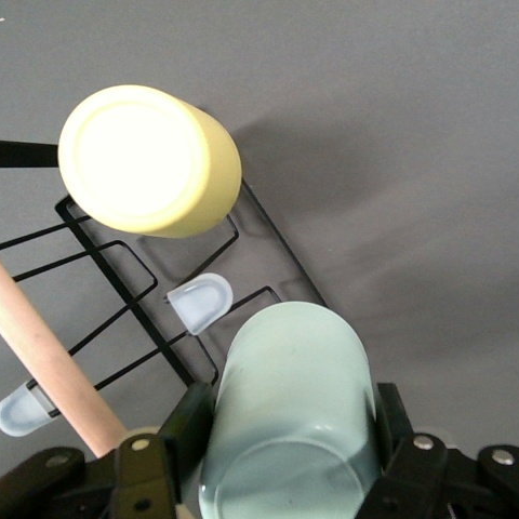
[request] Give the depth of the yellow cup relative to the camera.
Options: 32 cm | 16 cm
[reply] 16 cm
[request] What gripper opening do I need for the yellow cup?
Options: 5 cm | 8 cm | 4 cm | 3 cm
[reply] 5 cm
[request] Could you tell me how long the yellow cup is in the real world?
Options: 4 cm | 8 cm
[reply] 8 cm
